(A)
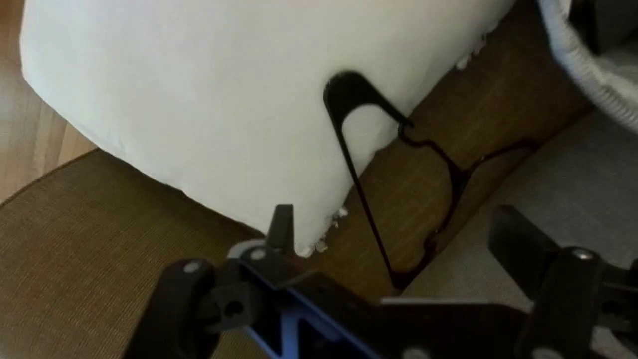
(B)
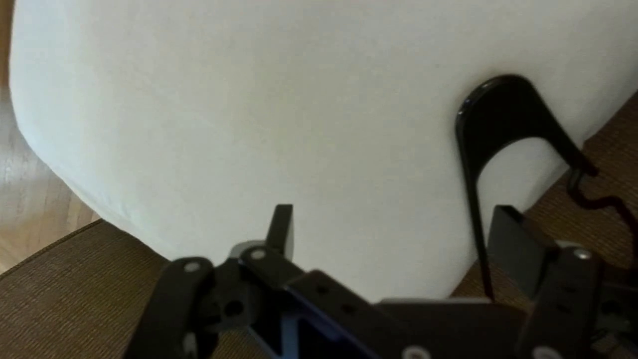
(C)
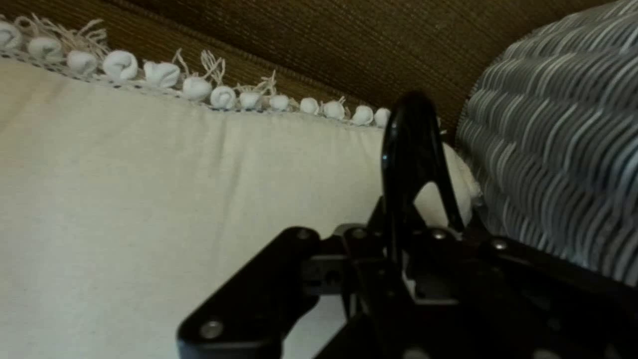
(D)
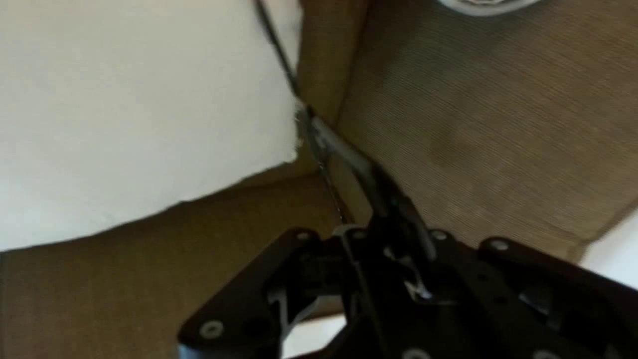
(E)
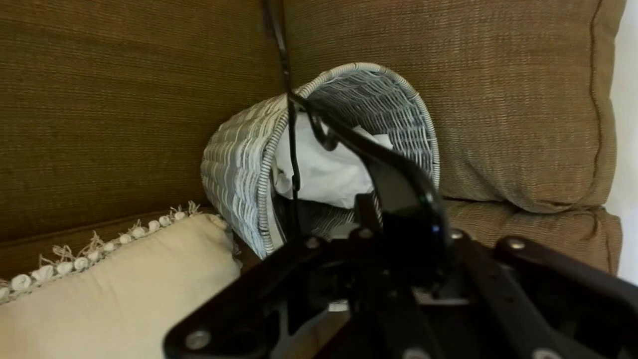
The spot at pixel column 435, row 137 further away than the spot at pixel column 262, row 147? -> yep
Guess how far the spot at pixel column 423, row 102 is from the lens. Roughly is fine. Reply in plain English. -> 46 cm from the camera.
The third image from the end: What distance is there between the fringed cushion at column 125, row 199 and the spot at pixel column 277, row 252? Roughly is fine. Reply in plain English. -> roughly 9 cm
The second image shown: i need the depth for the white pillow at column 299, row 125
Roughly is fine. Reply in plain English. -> It's roughly 21 cm from the lens.
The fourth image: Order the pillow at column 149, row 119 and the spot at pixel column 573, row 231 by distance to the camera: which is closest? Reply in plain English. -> That would be the pillow at column 149, row 119.
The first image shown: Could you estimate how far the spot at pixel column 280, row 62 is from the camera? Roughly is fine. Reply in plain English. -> 33 cm or so.
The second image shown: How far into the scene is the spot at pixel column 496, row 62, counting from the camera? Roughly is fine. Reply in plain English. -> The depth is 18 cm.
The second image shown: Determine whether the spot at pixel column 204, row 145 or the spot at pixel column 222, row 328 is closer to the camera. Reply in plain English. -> The spot at pixel column 222, row 328 is nearer the lens.
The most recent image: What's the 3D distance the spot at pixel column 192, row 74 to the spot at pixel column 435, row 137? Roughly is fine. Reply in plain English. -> roughly 37 cm
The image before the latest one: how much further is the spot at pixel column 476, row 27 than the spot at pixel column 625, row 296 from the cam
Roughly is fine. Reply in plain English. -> By about 35 cm.
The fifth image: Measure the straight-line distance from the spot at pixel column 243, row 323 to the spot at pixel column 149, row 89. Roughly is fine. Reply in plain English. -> That's roughly 51 cm.
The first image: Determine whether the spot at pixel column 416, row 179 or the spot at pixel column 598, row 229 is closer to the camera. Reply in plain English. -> The spot at pixel column 598, row 229 sits closer.
